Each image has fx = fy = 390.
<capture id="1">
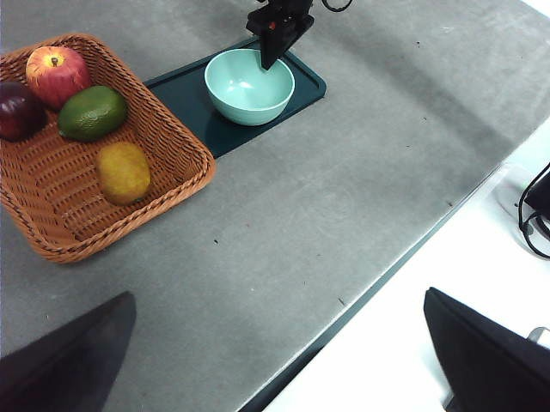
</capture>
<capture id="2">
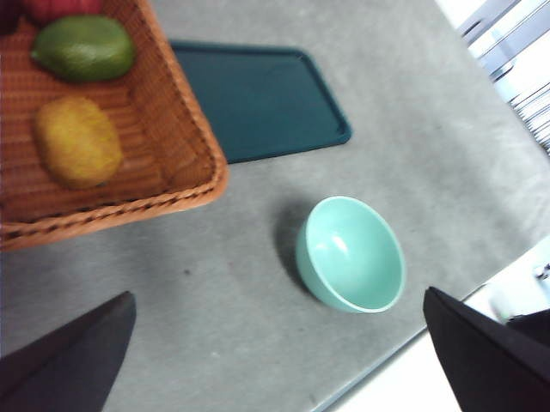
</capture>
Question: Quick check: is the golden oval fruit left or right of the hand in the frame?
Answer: Left

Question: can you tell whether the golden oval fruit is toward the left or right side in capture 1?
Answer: Left

